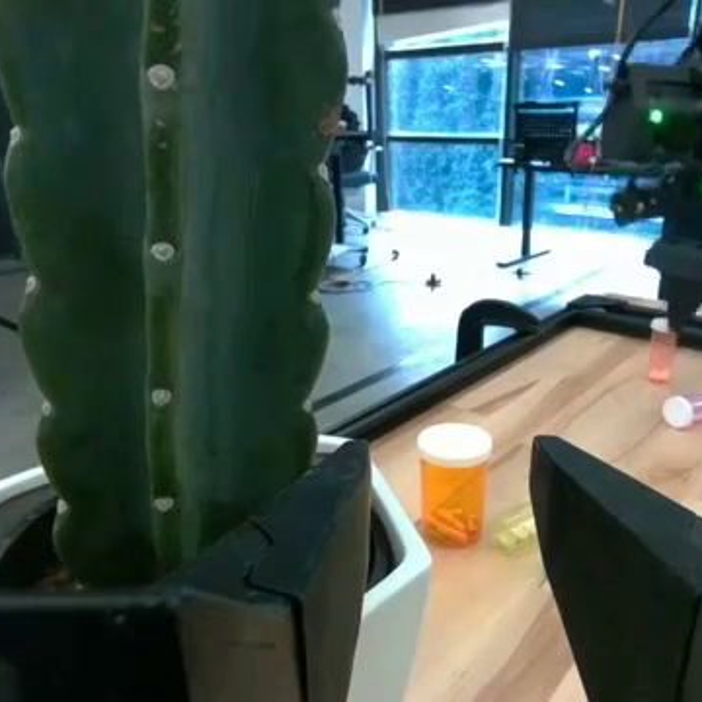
Which direction, left or right, aligns the end effector with the cactus at (178, 94)?
1) left 2) right
1
Distance, please: fingertips to the orange bottle at (455, 445).
1) 84 millimetres 2) 152 millimetres 3) 47 millimetres 4) 275 millimetres
4
Along the approach vector, what's the offset from the TCP to the cactus at (178, 94)? I need it in millimetres.
21 millimetres
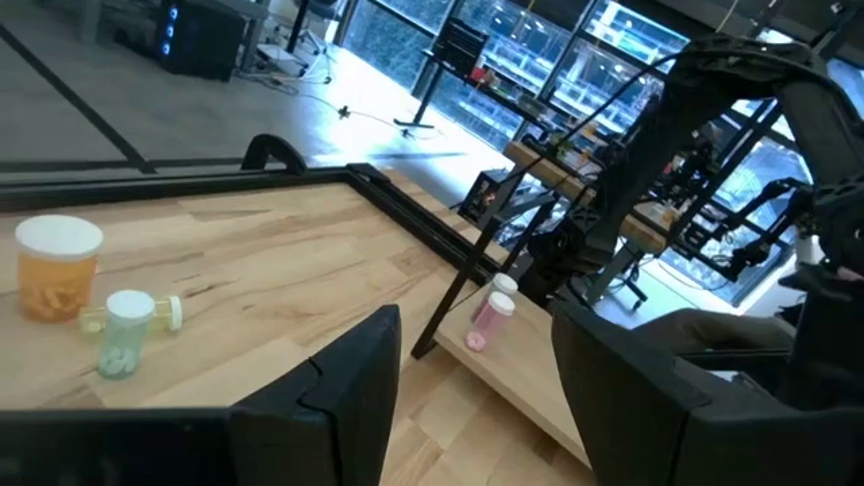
Which direction, left or right, aligns the end effector with the pink vial at (496, 309)?
1) left 2) right
2
Along the approach vector, what's the offset from the TCP to the pink vial at (496, 309)?
1) 2709 millimetres 2) 280 millimetres 3) 597 millimetres 4) 1272 millimetres
2
